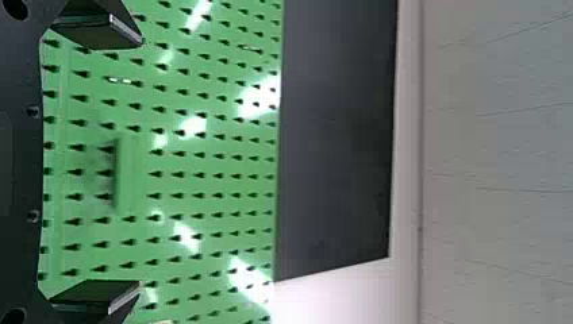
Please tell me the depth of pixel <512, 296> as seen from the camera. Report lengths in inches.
around 41.9 in
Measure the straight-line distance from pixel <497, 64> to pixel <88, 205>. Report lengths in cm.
around 142.8 cm
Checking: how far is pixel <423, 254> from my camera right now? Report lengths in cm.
around 135.9 cm
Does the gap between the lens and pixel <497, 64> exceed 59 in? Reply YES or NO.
NO
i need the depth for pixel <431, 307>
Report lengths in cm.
around 131.4 cm
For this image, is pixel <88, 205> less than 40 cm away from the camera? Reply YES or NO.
NO
